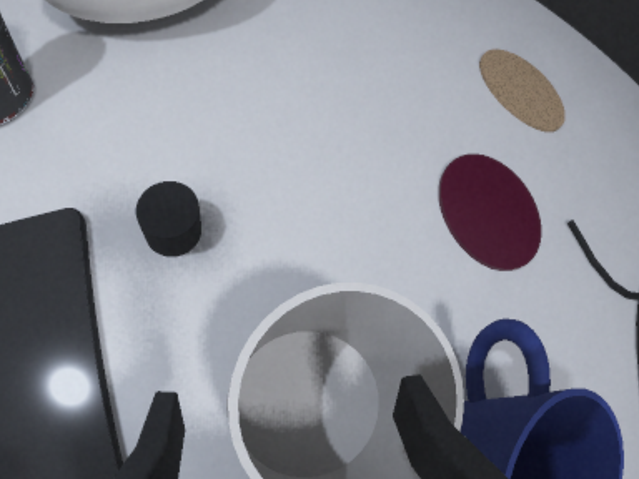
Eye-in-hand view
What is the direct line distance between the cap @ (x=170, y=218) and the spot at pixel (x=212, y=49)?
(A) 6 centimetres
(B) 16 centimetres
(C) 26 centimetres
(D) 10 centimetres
(B) 16 centimetres
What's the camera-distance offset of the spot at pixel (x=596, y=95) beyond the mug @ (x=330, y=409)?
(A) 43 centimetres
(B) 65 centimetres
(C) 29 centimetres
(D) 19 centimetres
(D) 19 centimetres
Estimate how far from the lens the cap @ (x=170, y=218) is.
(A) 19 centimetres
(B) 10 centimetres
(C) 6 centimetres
(A) 19 centimetres
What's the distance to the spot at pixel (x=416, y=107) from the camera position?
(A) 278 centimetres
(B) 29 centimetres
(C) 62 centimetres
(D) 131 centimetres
(B) 29 centimetres
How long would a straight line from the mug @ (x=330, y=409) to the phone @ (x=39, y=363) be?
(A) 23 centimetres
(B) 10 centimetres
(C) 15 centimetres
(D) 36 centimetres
(C) 15 centimetres
